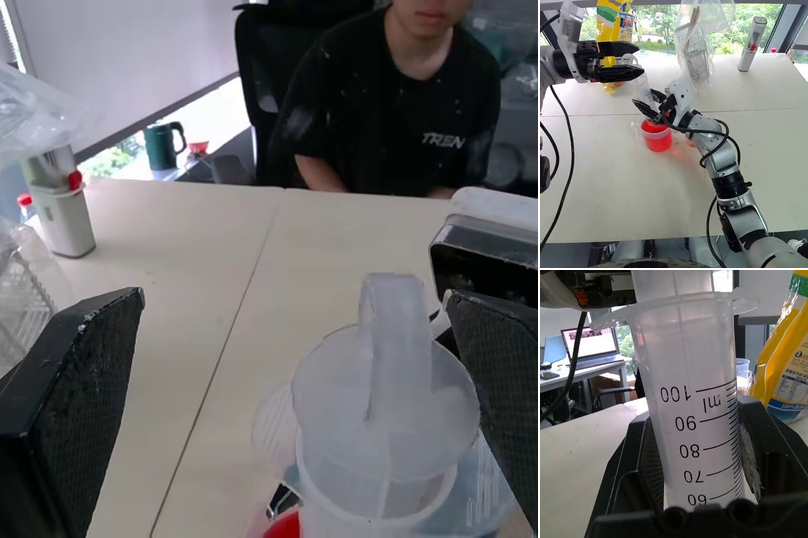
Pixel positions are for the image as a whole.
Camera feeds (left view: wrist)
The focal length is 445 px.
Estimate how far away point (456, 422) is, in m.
0.09
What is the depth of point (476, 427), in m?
0.09
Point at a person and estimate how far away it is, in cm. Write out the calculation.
Pixel: (402, 101)
Edge pixels: (287, 90), (500, 101)
Size in the image = √((500 − 287)² + (101 − 90)²) = 213 px
True size ≈ 43.7 cm
Depth = focal length × true size ÷ size in the image = 445 × 43.7 ÷ 213 = 91.3 cm
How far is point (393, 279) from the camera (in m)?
0.09
